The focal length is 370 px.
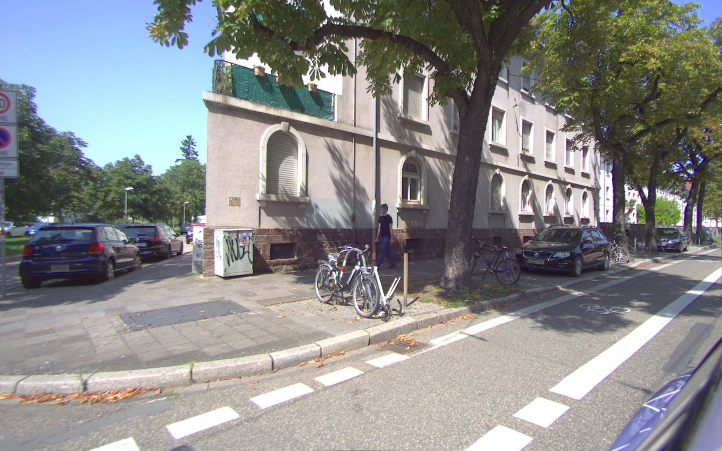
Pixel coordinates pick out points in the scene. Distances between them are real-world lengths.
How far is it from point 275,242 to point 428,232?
20.9 ft

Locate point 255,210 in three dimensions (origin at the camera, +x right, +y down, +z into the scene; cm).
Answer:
(-253, -25, 937)

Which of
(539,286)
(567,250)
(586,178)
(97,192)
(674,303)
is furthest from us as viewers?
(97,192)

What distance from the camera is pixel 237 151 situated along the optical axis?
905 cm

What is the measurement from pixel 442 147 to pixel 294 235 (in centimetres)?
726

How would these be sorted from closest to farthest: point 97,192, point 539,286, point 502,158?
1. point 539,286
2. point 502,158
3. point 97,192

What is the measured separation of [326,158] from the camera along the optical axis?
35.5 feet

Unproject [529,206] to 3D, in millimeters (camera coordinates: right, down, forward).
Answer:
(9271, -743, 19936)

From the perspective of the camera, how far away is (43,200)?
1051 inches

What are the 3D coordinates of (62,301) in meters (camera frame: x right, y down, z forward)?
(-5.27, 1.38, 6.69)

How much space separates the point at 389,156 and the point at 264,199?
16.1 feet

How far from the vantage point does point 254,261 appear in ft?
28.4

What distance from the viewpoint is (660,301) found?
24.4 ft

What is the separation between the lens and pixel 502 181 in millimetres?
17818

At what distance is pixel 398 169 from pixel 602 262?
7411 mm

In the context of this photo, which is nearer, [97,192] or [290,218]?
[290,218]

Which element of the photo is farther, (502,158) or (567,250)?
(502,158)

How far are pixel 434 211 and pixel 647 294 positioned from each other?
711cm

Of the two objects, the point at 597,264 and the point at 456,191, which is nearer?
the point at 456,191

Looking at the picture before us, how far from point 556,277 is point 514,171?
9.18 metres

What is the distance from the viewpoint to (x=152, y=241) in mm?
13840

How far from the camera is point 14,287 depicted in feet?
28.4

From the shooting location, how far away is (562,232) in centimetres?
1213
